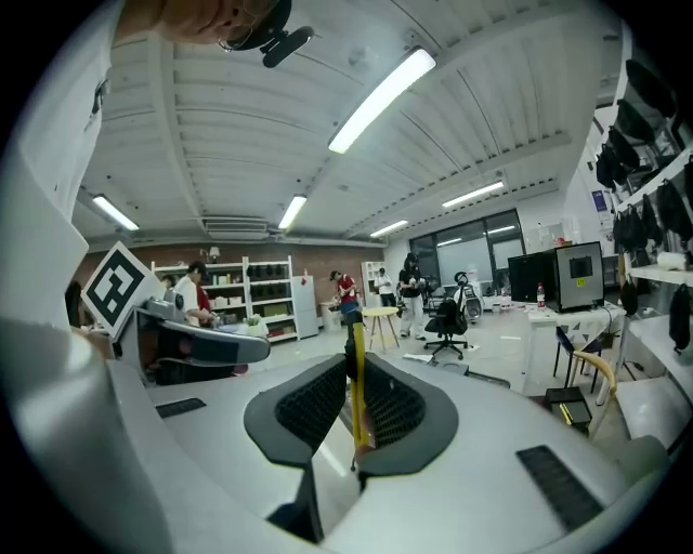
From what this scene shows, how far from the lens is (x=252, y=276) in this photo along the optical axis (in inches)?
127.37

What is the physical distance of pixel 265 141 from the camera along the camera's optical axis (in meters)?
1.443

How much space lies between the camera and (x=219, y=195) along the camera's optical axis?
7.204 feet

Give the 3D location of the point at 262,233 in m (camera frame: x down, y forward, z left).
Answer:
(-1.019, 3.420, 2.042)

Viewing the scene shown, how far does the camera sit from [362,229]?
4472 millimetres

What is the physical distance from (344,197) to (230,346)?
3.387m

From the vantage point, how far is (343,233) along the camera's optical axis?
506.6 centimetres

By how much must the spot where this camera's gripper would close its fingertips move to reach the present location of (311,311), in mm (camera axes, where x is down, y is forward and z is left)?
(765, 3807, 988)

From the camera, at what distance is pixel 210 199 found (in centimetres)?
222.9

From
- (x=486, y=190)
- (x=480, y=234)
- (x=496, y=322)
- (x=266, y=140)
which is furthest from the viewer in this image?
(x=480, y=234)

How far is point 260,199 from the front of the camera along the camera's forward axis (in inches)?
104.17

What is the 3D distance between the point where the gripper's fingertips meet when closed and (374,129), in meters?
2.260

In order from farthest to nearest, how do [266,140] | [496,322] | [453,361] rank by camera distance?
[496,322] > [453,361] > [266,140]

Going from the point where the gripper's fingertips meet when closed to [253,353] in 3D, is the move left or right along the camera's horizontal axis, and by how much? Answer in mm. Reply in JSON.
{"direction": "left", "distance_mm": 90}

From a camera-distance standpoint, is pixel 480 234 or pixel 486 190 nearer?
pixel 486 190

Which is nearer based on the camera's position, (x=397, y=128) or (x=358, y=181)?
(x=397, y=128)

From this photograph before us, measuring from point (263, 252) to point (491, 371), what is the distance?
194.24 inches

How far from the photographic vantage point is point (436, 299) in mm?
4609

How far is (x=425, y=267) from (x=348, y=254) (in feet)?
8.434

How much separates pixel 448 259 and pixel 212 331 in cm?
535.3

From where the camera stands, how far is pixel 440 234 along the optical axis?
4668 mm

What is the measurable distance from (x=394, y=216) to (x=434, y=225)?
1.397m

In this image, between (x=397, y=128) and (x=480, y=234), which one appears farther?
(x=480, y=234)

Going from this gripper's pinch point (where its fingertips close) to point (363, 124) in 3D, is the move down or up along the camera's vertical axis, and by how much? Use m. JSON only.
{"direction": "up", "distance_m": 1.355}

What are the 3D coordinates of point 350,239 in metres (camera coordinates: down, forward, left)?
(-1.221, 5.185, 0.055)

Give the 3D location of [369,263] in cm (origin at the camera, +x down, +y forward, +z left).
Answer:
(-48.9, 558.7, -60.8)

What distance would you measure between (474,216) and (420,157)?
2832 mm
